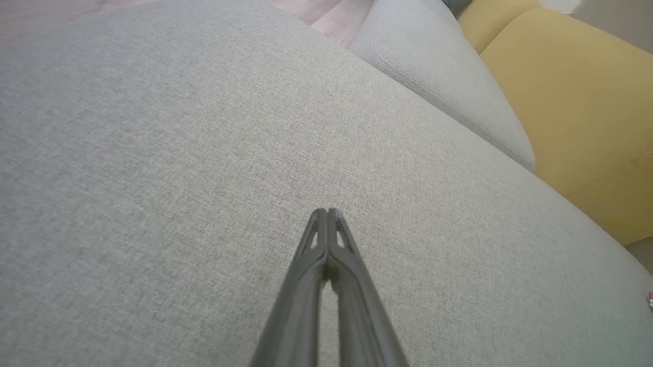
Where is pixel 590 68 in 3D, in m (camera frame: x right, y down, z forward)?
(0.768, -0.368, 0.676)

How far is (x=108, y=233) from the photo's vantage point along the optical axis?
115 millimetres

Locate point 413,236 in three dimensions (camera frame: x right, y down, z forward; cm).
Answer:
(6.6, 3.2, 18.9)

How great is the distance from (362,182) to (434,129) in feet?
0.569

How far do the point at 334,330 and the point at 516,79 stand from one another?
1.227 m

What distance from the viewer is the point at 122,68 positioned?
169mm

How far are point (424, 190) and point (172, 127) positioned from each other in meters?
0.202

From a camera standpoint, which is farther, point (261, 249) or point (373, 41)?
point (373, 41)

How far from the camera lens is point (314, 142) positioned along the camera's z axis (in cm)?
19.9

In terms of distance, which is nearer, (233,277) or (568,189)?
(233,277)

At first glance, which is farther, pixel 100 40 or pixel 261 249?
pixel 100 40

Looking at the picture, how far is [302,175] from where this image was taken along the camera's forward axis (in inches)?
6.93

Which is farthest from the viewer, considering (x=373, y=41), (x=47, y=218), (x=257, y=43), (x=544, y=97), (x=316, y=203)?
(x=544, y=97)

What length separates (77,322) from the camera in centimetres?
9.7

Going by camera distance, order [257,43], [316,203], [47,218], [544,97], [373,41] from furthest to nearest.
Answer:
1. [544,97]
2. [373,41]
3. [257,43]
4. [316,203]
5. [47,218]

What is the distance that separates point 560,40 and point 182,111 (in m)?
1.252

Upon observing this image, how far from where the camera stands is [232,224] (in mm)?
140

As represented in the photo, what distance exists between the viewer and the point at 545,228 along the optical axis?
290 millimetres

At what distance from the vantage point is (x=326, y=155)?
0.196 metres

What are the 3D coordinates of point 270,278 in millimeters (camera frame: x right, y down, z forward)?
(-30, 45, 134)

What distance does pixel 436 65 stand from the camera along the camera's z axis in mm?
589

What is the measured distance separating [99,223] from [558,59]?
1226 millimetres

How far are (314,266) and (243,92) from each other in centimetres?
17.6
